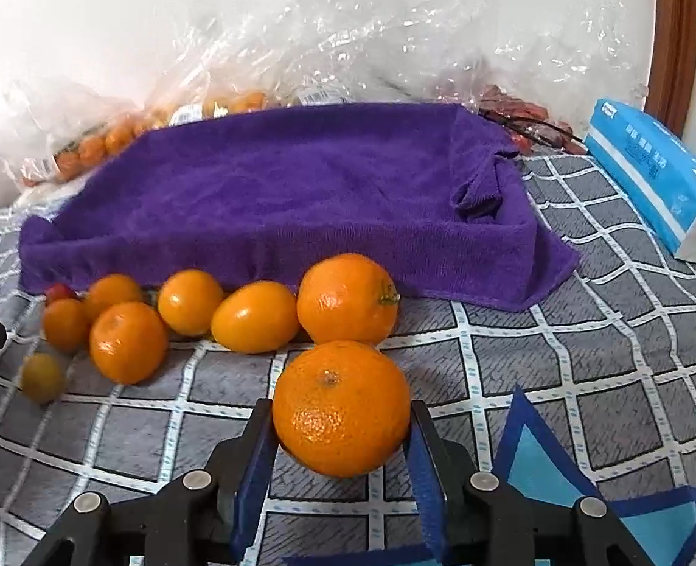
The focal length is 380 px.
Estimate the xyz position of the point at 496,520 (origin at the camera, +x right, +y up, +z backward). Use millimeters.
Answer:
(30, -46, -59)

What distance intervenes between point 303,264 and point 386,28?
0.26 m

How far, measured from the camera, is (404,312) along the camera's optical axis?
0.18 metres

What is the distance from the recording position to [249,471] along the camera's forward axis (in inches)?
2.93

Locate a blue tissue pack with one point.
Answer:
(662, 187)

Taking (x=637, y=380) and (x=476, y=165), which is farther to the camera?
(x=476, y=165)

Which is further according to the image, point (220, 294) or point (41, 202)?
point (41, 202)

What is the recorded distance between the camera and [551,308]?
17.4 cm

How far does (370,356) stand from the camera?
0.353 feet

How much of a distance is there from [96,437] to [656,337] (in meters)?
0.28

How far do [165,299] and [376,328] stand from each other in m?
0.10

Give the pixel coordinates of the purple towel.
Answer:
[297,187]

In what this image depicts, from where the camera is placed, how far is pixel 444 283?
0.18 m

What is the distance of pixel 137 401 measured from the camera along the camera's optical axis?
14.9cm

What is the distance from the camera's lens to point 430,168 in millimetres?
280

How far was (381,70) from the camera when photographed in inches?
12.46

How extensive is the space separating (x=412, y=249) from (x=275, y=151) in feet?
0.69

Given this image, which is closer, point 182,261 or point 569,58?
point 182,261

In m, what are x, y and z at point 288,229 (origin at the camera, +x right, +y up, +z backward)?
(-0.029, 0.026, -0.178)
